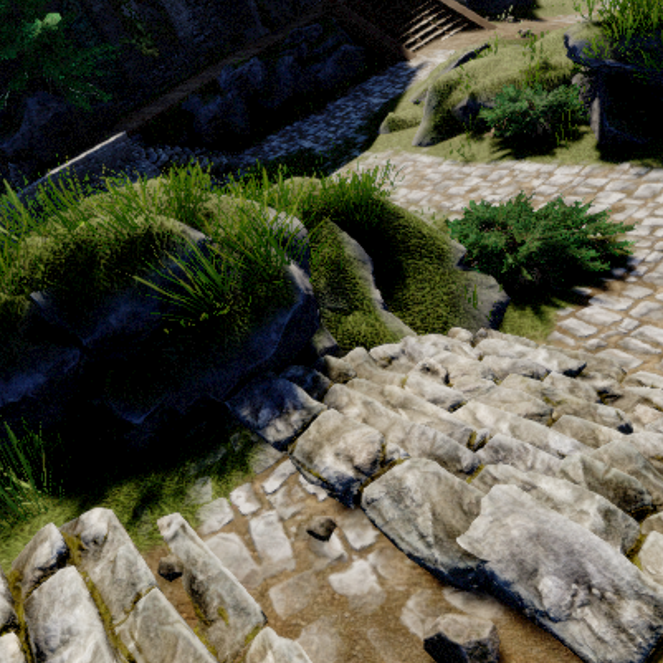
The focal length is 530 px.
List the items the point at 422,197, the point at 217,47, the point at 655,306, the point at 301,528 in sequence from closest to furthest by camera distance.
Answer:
1. the point at 301,528
2. the point at 655,306
3. the point at 422,197
4. the point at 217,47

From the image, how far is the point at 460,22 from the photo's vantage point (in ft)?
67.3

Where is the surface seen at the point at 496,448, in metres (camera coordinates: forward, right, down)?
(3.63, 1.08, 0.78)

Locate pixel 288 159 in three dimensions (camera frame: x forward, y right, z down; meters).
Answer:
(16.29, -1.37, -5.27)

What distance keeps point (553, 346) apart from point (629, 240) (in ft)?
8.54

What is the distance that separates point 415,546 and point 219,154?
17.3 meters

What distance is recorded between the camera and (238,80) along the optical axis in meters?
18.7

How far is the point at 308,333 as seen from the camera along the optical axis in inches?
183

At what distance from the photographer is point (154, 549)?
10.6 ft

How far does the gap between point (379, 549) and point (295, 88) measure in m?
19.3

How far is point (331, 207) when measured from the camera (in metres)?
6.81

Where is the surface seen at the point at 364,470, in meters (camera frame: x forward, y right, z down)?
(3.37, 0.20, 0.88)

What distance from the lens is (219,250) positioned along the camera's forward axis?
471 cm

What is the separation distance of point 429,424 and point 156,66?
24.4m

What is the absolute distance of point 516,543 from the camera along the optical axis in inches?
108

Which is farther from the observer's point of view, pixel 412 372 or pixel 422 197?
pixel 422 197

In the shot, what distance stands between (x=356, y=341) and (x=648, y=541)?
3.27m

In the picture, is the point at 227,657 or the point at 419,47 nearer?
the point at 227,657

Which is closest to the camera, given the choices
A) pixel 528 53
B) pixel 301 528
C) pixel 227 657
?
pixel 227 657

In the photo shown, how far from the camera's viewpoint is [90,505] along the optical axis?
3.70 metres

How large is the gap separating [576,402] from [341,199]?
12.8 feet

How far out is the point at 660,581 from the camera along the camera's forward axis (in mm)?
2613

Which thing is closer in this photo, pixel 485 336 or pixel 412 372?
pixel 412 372
